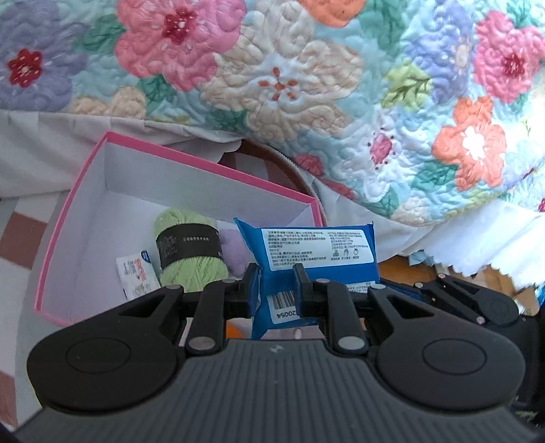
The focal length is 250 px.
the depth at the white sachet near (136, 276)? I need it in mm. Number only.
248

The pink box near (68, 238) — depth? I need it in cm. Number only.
18.1

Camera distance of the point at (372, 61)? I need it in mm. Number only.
209

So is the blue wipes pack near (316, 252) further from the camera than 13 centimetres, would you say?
yes

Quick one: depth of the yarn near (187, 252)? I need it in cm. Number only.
24.8

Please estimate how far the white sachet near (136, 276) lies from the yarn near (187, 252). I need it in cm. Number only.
7.3

